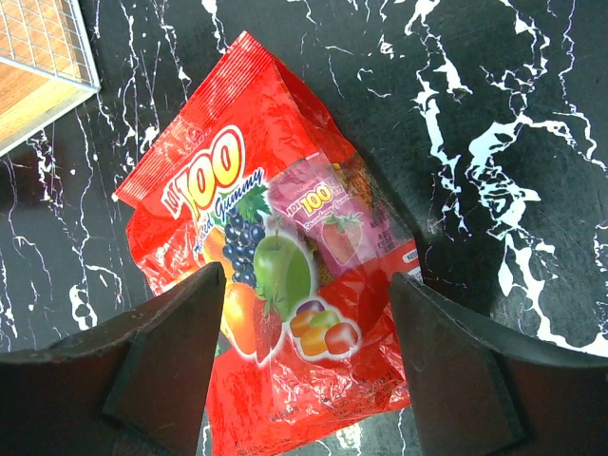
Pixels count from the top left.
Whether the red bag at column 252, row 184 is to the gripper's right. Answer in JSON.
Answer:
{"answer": false}
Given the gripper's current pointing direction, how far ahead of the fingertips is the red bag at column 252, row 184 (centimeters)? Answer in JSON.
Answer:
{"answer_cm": 3.8}
